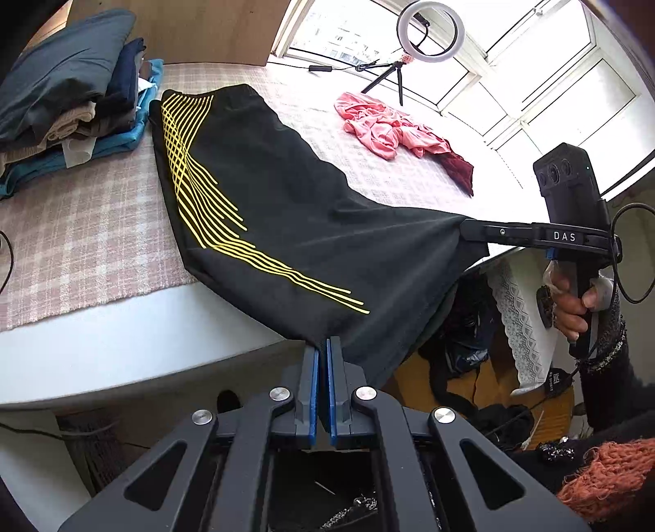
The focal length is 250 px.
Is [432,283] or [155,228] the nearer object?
[432,283]

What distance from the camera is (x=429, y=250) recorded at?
181 mm

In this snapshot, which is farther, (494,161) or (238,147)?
(494,161)

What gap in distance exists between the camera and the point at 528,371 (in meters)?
0.915

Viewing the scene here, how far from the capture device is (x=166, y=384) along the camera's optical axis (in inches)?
7.18

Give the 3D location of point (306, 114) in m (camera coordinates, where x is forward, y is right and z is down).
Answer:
(0.413, -0.033, -0.317)

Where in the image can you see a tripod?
[398,66]

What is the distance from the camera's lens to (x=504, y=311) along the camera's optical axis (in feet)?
3.343

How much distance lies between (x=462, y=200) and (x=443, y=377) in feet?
2.244

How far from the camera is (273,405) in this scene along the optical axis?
0.069 m

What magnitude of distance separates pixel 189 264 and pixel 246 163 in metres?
0.142

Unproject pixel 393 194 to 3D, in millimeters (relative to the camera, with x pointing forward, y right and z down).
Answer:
(415, 124, -147)

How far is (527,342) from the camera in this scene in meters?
0.920

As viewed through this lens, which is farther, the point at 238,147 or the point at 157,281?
the point at 238,147

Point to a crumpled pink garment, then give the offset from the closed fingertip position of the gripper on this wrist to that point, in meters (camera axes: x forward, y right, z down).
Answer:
(389,127), offset (0.344, 0.148, -0.372)

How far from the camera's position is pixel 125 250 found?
18.9cm

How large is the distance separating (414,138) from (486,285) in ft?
2.769

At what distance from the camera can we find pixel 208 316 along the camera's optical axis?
210 mm

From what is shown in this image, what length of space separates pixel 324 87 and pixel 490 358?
1452mm
